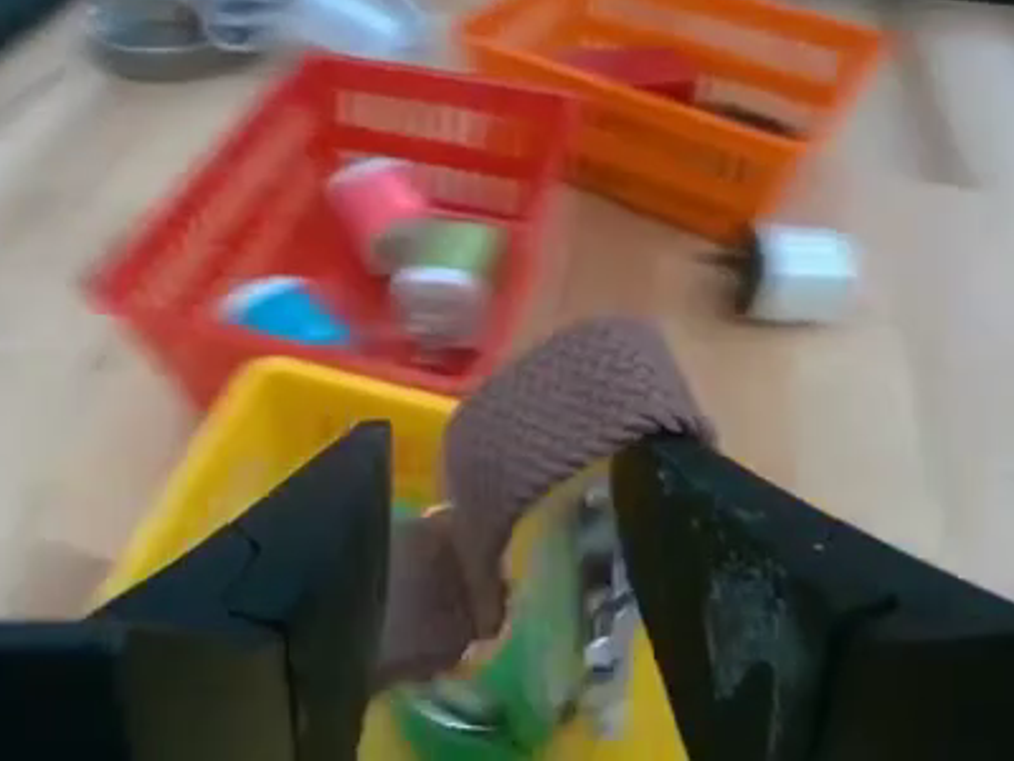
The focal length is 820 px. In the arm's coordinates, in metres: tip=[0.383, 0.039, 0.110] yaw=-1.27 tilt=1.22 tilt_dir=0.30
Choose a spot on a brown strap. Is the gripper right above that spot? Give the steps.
Brown strap: pixel (591, 391)
Spot straight below the gripper: (512, 456)
Gap right in the image ≈ 0.009 m
Gap up in the image ≈ 0.000 m
Image right, in the arm's axes = (cos(yaw), sin(yaw)) = (cos(-1.27), sin(-1.27)) = (0.296, -0.955)
Image up, in the arm's axes = (-sin(yaw), cos(yaw)) = (0.955, 0.296)
Move = gap right × image right + gap up × image up = 0.009 × (0.296, -0.955) + 0.000 × (0.955, 0.296) = (0.003, -0.009) m
Target = tip + move = (0.383, 0.039) + (0.003, -0.009) = (0.386, 0.030) m
Distance to move = √(0.003² + (-0.009)²) = 0.009 m
Lined up (within 0.02 m)? 0.009 < 0.02, so yes
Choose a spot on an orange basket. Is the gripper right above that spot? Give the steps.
Orange basket: pixel (670, 156)
Spot straight below the gripper: (512, 456)
Gap right in the image ≈ 0.078 m
Gap up in the image ≈ 0.202 m
Image right, in the arm's axes = (cos(yaw), sin(yaw)) = (cos(-1.27), sin(-1.27)) = (0.296, -0.955)
Image up, in the arm's axes = (-sin(yaw), cos(yaw)) = (0.955, 0.296)
Move = gap right × image right + gap up × image up = 0.078 × (0.296, -0.955) + 0.202 × (0.955, 0.296) = (0.216, -0.015) m
Target = tip + move = (0.383, 0.039) + (0.216, -0.015) = (0.599, 0.024) m
Distance to move = √(0.216² + (-0.015)²) = 0.217 m
Lined up (within 0.02 m)? 0.217 ≥ 0.02, so no
